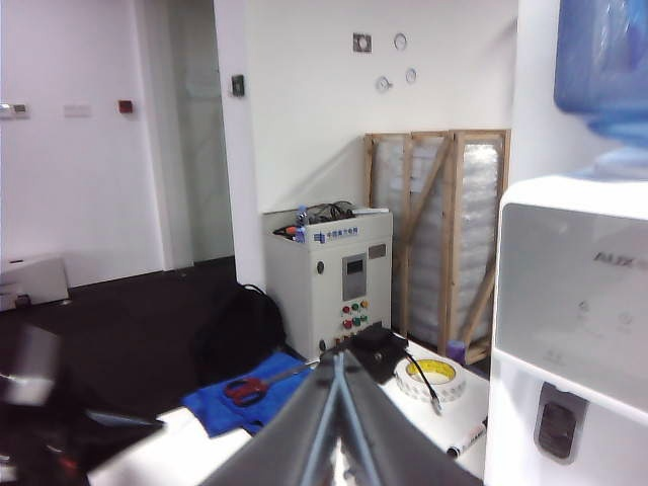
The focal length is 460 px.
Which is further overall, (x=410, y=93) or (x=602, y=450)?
(x=410, y=93)

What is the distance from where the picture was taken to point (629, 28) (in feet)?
1.167

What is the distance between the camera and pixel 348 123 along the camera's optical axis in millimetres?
2540

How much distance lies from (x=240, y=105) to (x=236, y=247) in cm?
75.7

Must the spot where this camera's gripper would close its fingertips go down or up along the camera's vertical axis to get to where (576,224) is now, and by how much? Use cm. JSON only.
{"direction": "up", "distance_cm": 5.2}

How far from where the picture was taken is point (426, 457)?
61 mm

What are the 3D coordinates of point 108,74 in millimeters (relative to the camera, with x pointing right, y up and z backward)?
(-1620, 1232, -3396)

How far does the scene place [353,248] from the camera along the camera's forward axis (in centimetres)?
209.7

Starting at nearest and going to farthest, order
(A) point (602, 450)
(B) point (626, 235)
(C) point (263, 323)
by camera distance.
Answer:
(B) point (626, 235)
(A) point (602, 450)
(C) point (263, 323)

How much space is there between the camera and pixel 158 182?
3.698 m

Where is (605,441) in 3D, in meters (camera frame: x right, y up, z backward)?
(0.250, -0.181, -0.417)

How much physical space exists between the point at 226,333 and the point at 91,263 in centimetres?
184.3

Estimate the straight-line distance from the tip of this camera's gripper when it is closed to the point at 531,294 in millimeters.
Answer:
376

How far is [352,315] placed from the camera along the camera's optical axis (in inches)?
85.75

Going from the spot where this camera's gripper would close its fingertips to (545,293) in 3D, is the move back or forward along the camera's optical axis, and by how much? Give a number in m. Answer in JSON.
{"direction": "forward", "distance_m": 0.312}

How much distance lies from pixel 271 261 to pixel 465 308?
3.286ft

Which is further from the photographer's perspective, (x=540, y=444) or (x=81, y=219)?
(x=81, y=219)

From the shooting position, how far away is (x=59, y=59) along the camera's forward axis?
3.198m

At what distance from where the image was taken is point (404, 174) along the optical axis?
2.370m

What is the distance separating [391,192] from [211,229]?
205.1cm

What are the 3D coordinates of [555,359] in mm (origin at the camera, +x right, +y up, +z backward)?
(200, -104, -410)

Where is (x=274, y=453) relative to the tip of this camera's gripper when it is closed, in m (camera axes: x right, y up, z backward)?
(0.001, 0.006, 0.027)

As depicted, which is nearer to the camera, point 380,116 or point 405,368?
point 405,368

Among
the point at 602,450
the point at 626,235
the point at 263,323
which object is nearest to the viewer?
the point at 626,235

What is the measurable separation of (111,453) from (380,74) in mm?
2537

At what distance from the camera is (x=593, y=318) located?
1.231ft

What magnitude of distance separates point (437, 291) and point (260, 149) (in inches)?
43.99
